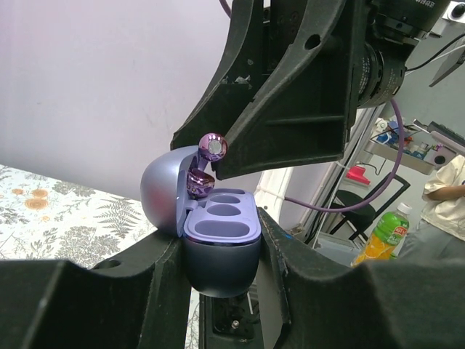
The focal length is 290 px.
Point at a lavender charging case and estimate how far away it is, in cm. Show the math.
Pixel: (219, 228)
Opposite edges: (165, 153), (251, 284)
Size in pixels = √((251 - 165)² + (284 - 153)²) = 157 px
True size ≈ 5.4 cm
Depth = focal length · true size / size in pixels = 290 · 5.4 / 157 = 10.0 cm
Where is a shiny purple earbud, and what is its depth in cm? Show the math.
Pixel: (200, 183)
Opposite edges: (192, 196), (204, 172)
Size in pixels = √((204 - 192)² + (196 - 172)²) = 27 px
True size ≈ 1.2 cm
Depth = focal length · true size / size in pixels = 290 · 1.2 / 27 = 12.9 cm
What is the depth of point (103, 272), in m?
0.06
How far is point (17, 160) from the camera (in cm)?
68.5
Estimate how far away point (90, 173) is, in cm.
71.3
